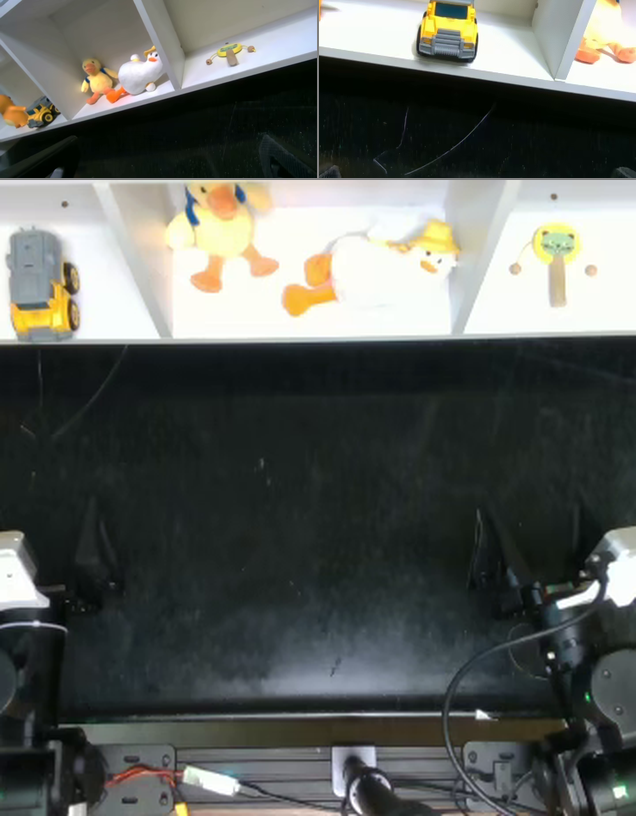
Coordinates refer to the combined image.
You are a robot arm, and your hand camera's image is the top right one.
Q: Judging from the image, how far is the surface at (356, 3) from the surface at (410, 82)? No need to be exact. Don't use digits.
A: Fourteen centimetres
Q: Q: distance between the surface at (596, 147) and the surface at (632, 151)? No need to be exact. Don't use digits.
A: Five centimetres
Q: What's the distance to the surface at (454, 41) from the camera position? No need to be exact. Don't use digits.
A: Twenty-seven centimetres
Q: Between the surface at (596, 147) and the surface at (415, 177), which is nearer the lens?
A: The surface at (415, 177)
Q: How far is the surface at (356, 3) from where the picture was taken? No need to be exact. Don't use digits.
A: Forty centimetres
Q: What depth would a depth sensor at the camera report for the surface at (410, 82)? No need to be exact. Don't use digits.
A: Forty-two centimetres
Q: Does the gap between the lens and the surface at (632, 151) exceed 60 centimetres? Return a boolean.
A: False
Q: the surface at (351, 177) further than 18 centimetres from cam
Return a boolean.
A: True
